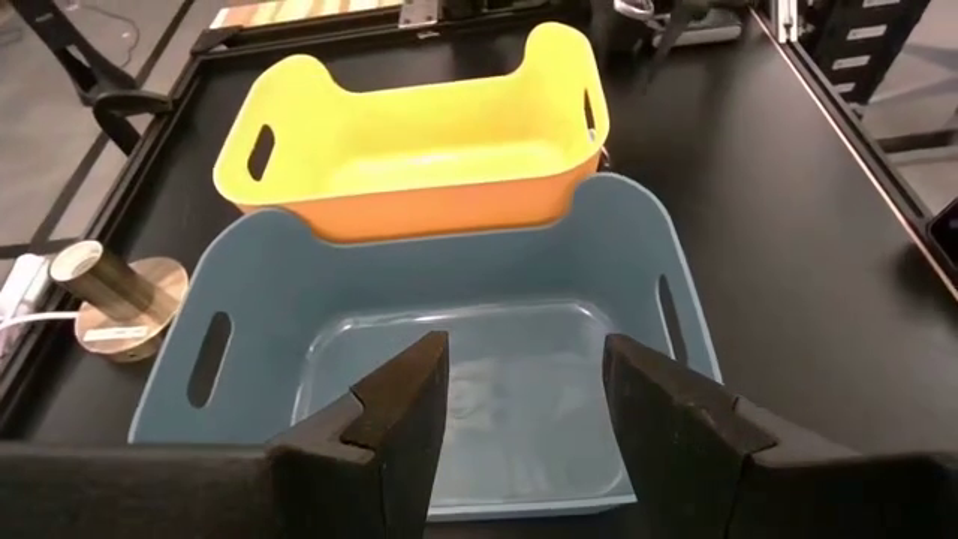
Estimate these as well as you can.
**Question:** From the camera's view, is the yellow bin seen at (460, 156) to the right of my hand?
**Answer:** No

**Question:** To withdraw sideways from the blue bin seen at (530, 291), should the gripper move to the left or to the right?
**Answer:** left

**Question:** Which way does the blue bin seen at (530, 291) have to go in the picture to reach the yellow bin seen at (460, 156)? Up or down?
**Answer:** up

